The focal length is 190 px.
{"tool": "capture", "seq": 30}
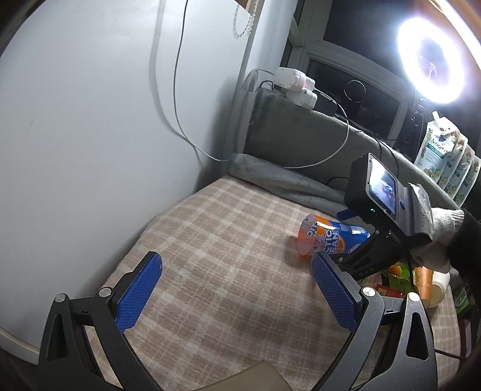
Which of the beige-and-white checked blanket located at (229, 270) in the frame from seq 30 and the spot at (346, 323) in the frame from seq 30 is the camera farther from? the beige-and-white checked blanket located at (229, 270) in the frame from seq 30
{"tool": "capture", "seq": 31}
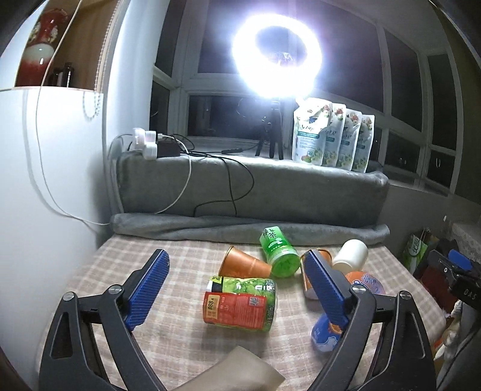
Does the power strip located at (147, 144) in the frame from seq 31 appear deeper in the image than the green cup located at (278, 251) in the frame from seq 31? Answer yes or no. yes
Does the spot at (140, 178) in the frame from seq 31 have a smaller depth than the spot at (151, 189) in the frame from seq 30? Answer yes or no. no
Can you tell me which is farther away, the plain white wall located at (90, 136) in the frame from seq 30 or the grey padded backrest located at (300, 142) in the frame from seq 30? the grey padded backrest
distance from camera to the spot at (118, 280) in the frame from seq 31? 11.2 in
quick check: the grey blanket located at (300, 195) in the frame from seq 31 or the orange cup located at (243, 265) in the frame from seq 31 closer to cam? the orange cup
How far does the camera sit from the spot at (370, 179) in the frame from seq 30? 5.7 in
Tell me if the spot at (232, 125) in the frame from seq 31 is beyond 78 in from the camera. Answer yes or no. no
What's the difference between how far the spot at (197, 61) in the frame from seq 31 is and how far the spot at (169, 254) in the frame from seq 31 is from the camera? 21.3 in
